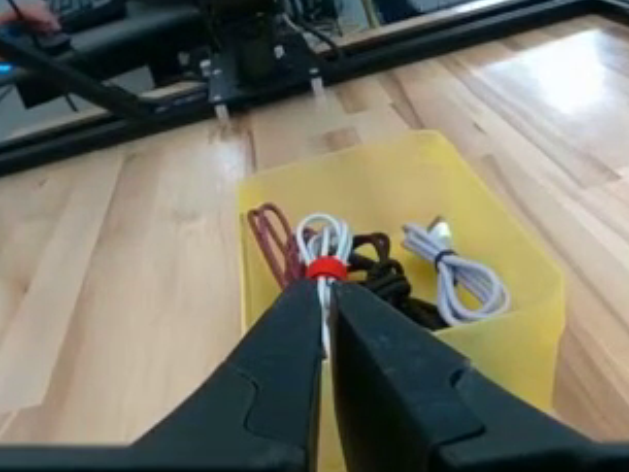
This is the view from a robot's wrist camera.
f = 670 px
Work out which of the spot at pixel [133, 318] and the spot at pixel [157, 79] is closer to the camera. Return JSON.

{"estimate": "spot at pixel [133, 318]"}

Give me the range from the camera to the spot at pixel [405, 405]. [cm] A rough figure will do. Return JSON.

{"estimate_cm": 7}

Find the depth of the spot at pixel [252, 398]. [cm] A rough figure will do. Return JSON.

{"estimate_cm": 7}

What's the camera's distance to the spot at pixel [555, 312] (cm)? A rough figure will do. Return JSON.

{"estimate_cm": 26}

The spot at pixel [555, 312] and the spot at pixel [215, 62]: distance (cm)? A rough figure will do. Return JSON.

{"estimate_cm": 60}

